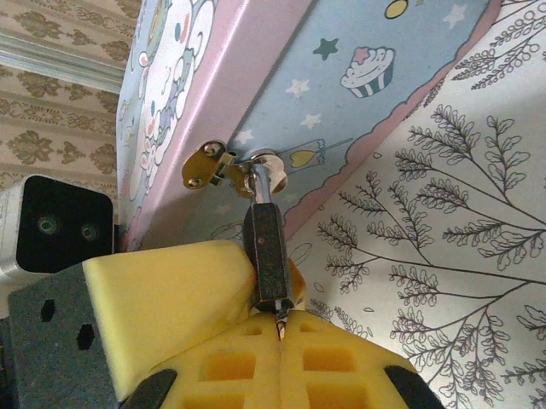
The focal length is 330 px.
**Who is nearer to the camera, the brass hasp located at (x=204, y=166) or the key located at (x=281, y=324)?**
the key

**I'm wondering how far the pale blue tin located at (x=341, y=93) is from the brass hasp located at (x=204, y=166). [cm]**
4.9cm

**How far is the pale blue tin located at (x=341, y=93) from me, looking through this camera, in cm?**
10.3cm

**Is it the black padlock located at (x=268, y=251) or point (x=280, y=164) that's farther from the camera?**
point (x=280, y=164)

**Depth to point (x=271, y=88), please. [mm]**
94mm

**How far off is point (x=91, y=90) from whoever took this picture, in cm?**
71.9cm

